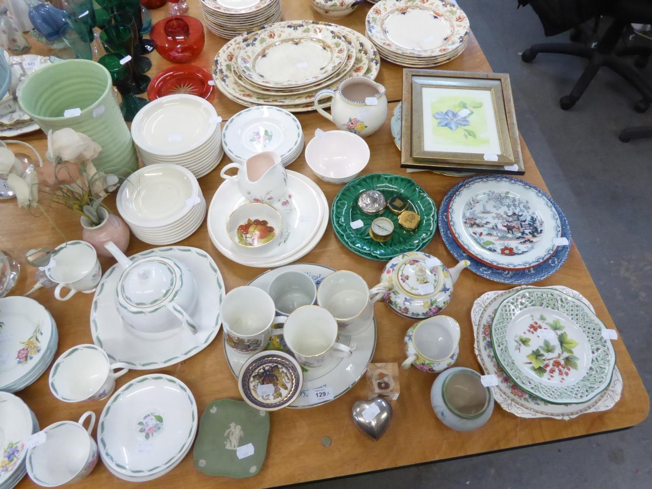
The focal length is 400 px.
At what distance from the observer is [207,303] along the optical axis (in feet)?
3.15

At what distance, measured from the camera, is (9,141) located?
1.19m

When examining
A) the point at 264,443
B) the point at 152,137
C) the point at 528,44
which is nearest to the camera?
the point at 264,443

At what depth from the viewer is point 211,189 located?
1.16 meters

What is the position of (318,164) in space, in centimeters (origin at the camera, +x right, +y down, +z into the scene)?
(-2, -23, 117)

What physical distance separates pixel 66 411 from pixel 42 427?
0.05 metres

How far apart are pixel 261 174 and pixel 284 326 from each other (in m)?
0.44

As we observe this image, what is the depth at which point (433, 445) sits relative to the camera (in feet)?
2.71

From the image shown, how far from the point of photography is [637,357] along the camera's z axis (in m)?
1.66

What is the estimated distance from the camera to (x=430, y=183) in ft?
3.80

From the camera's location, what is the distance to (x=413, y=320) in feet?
3.14

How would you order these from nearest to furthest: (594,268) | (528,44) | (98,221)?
(98,221), (594,268), (528,44)

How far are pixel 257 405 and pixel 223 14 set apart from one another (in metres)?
1.29

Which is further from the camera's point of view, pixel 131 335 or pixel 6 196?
pixel 6 196

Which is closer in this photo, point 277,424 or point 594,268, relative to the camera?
point 277,424

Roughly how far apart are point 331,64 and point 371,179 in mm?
427

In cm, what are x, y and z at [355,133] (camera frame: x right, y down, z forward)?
(9, -33, 120)

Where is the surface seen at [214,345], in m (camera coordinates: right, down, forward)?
(-0.26, 0.23, 0.92)

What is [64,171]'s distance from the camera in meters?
0.84

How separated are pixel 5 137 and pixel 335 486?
1576 mm

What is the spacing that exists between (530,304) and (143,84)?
4.44 feet

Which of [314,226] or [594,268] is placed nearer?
[314,226]

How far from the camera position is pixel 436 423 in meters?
0.85
